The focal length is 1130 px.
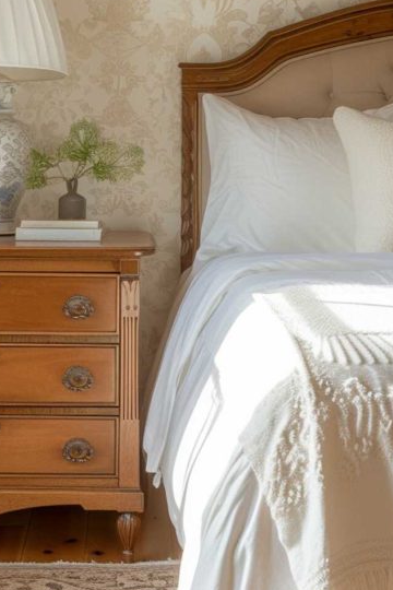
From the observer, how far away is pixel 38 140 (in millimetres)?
3214

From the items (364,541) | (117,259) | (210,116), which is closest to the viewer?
(364,541)

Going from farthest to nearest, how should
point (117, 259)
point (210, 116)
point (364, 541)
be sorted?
point (210, 116) → point (117, 259) → point (364, 541)

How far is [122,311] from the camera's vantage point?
8.65 feet

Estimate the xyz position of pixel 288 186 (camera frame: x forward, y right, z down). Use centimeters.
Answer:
(297, 24, -29)

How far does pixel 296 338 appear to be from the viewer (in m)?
1.75

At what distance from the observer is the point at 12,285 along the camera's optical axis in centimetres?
263

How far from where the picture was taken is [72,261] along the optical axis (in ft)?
8.62

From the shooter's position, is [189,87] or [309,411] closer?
[309,411]

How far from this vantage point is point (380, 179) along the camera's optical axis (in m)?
2.78

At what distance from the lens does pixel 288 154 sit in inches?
117

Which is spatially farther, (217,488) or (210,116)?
(210,116)

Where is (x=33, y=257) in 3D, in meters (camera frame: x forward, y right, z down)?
(2.62, -0.38, -0.09)

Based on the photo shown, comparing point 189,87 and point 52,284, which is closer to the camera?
point 52,284

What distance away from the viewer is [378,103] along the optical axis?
126 inches

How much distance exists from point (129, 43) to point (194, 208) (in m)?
0.51

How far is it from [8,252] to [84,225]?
0.73ft

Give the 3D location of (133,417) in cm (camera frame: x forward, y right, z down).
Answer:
(265, -15, 29)

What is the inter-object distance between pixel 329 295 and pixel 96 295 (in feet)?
2.47

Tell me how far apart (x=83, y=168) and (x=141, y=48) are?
390mm

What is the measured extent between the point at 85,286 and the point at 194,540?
1.04 meters

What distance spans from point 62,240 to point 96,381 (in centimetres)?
35

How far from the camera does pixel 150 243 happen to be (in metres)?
2.71
